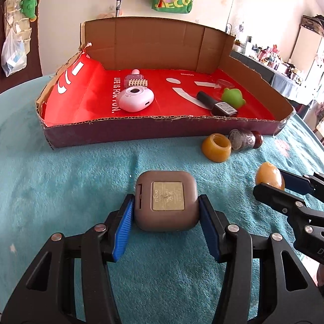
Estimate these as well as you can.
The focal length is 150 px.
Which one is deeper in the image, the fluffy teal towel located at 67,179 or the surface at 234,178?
the surface at 234,178

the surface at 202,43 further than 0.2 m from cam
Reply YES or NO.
YES

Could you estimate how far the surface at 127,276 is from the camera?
about 8.9 cm

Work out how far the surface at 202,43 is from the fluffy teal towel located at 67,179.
about 40.5 cm

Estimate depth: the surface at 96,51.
about 26.2 cm

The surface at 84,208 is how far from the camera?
about 11.8 cm

